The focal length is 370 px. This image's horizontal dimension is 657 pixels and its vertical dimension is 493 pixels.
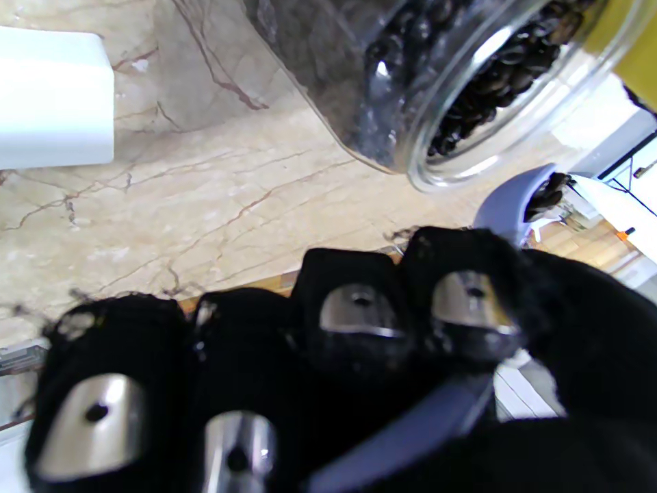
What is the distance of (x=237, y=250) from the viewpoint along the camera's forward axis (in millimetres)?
401

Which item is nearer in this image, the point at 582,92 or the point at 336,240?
the point at 582,92

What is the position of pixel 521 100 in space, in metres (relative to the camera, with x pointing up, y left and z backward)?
(0.067, -0.088, -0.179)

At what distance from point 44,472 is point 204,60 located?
8.27 inches

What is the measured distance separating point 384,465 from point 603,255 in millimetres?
1041

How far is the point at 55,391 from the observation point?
2.57 inches

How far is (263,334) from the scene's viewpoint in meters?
0.08

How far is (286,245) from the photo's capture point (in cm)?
45.1

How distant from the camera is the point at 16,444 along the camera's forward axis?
38.9 centimetres

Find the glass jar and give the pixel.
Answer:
[407, 68]

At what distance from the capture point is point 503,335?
0.284ft

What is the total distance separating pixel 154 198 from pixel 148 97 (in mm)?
88

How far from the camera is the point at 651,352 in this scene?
0.08 metres

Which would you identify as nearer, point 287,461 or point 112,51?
point 287,461

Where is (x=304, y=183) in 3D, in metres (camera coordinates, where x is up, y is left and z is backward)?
(0.062, 0.024, -0.362)

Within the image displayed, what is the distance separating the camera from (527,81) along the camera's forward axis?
6.68 inches

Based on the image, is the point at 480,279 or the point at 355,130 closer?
the point at 480,279

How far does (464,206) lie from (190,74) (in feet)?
1.82
